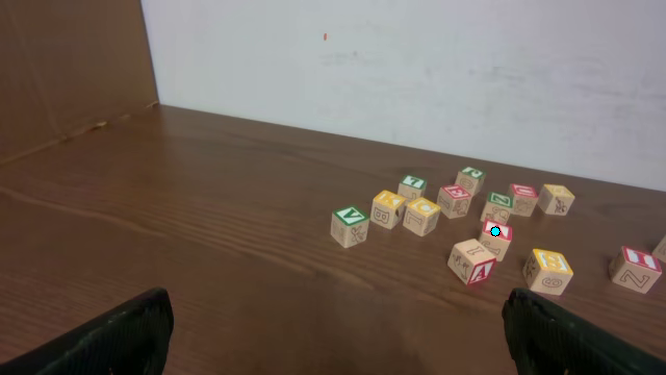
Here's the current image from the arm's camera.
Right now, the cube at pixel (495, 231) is 315 millimeters from the gripper tips.
